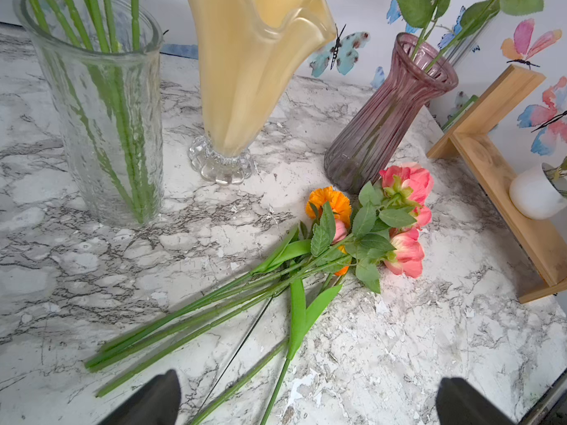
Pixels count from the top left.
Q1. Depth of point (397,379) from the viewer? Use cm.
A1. 34.5

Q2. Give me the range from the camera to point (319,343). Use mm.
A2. 338

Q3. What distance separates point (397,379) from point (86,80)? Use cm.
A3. 42.6

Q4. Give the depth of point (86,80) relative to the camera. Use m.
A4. 0.196

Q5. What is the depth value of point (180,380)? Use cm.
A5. 27.4

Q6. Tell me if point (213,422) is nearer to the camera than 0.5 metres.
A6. yep

